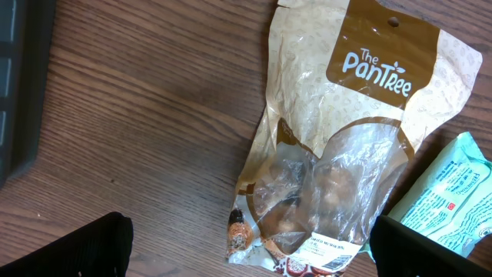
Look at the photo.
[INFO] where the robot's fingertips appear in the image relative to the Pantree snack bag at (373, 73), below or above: below
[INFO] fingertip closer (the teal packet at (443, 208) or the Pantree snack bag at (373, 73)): the Pantree snack bag
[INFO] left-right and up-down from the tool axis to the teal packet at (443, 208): right by 5.9 inches; down by 2.3 inches
